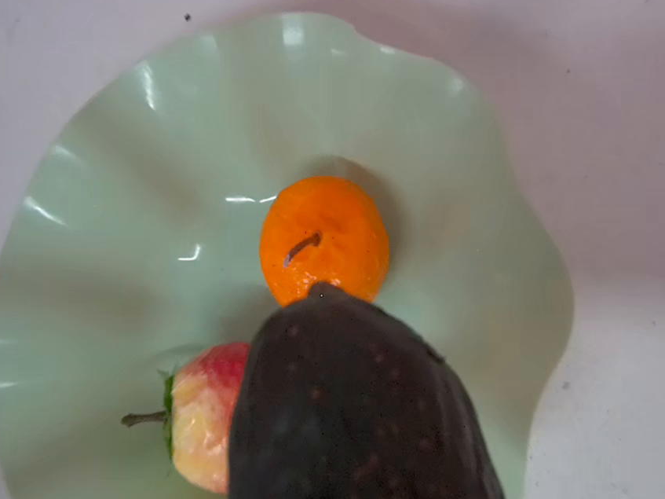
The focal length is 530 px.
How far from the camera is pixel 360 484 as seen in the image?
0.238ft

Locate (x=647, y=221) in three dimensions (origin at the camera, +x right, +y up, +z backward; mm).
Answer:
(141, 12, -226)

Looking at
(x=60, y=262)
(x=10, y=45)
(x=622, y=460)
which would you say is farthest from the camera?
(x=10, y=45)

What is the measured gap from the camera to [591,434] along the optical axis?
0.716 ft

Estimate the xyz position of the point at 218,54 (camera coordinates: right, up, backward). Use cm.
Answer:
(-4.8, 7.8, -23.0)

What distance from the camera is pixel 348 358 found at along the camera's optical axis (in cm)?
8.4

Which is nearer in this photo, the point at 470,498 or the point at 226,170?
the point at 470,498

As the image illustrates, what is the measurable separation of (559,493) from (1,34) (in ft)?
1.277

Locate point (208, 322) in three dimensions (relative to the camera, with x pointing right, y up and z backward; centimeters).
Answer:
(-6.1, -3.4, -26.8)

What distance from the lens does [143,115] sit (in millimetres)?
243

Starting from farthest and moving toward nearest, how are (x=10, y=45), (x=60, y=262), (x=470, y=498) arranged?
(x=10, y=45), (x=60, y=262), (x=470, y=498)

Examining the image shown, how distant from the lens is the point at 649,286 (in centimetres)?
22.2

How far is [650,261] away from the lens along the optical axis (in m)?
0.223

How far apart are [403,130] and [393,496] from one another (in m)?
0.167

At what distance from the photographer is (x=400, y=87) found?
0.681 feet

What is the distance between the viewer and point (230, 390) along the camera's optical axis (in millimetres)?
208

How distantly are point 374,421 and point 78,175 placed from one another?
0.210 meters

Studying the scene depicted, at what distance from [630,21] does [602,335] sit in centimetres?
14.1

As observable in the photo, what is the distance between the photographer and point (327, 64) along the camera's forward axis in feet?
0.724

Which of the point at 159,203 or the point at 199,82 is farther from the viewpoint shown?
the point at 159,203

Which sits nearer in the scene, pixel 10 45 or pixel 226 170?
pixel 226 170

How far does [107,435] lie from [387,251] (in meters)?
0.143
